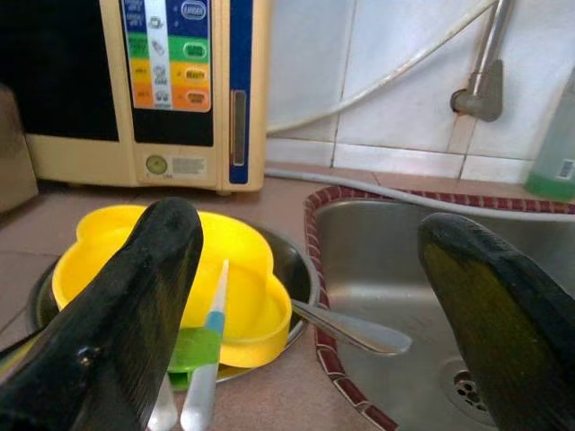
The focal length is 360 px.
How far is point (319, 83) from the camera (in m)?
0.47
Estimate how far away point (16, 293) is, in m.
0.23
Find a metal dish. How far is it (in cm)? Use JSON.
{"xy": [294, 269], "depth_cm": 24.8}
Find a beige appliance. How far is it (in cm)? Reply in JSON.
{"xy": [138, 92], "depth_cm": 30.5}
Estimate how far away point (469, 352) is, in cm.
8.1
